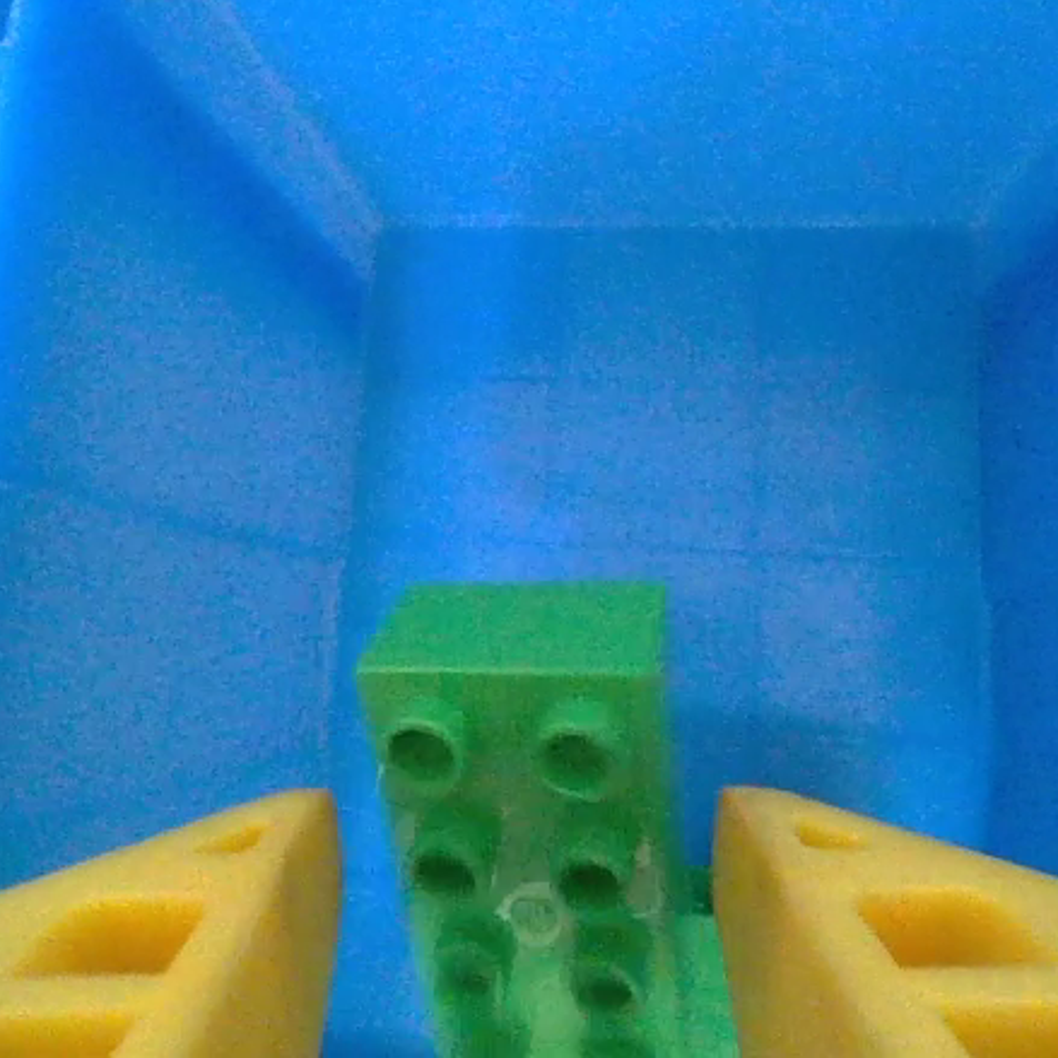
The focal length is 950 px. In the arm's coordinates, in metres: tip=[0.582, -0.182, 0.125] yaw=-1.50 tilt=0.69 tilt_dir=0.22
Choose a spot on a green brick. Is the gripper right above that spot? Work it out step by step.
Green brick: at (512, 673)
Where the gripper would land: (524, 840)
Offset right in the picture ≈ 0.000 m
Offset up in the picture ≈ 0.016 m
Picture right, in the arm's axes = (cos(yaw), sin(yaw)) = (cos(-1.50), sin(-1.50)) = (0.071, -0.997)
Picture up, in the arm's axes = (-sin(yaw), cos(yaw)) = (0.997, 0.071)
Move = offset right × picture right + offset up × picture up = 0.000 × (0.071, -0.997) + 0.016 × (0.997, 0.071) = (0.016, 0.001) m
Target = tip + move = (0.582, -0.182) + (0.016, 0.001) = (0.598, -0.181) m
Length of the move = √(0.016² + 0.001²) = 0.016 m
Lined up (within 0.02 m)? 0.016 < 0.02, so yes
